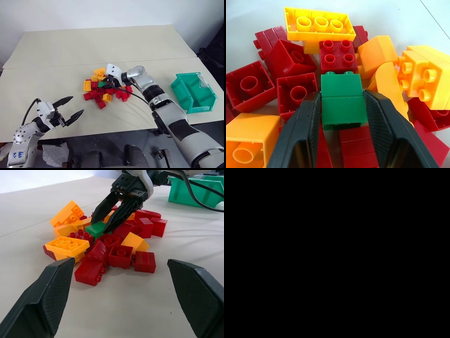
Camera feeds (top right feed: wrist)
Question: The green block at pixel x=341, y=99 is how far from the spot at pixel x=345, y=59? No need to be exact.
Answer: 35 millimetres.

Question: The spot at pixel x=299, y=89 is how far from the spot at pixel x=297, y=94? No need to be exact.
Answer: 5 millimetres.

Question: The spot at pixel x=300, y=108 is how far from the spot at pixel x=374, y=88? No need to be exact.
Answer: 66 millimetres.

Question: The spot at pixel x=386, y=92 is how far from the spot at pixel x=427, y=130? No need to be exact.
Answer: 45 millimetres.

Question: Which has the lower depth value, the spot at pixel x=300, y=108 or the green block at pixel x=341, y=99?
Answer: The spot at pixel x=300, y=108.

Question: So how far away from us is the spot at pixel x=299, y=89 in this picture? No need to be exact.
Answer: 107 millimetres.

